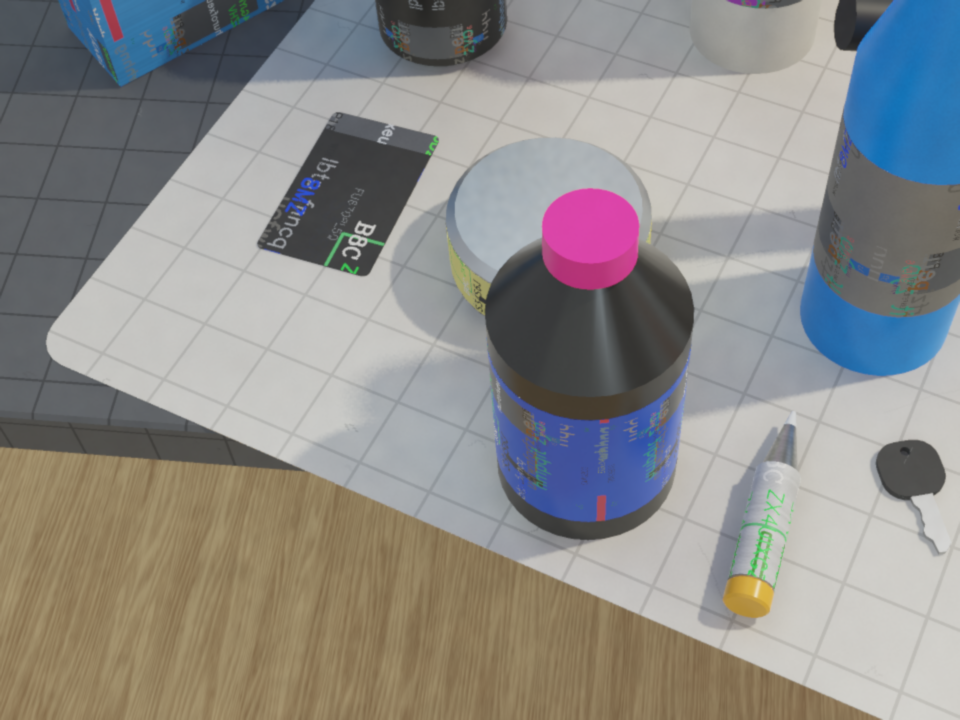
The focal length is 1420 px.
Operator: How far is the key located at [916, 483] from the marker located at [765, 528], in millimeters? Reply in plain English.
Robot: The segment joining the key located at [916, 483] and the marker located at [765, 528] has a length of 67 mm.
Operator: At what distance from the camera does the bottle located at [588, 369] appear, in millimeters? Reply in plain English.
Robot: From where the picture was taken, the bottle located at [588, 369] is about 452 mm away.
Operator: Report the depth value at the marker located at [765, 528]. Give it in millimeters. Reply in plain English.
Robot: In camera coordinates, the marker located at [765, 528] has a depth of 516 mm.
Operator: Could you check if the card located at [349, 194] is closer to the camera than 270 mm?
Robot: nope
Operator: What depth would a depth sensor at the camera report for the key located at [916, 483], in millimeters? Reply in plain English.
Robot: From the lens, the key located at [916, 483] is about 539 mm away.
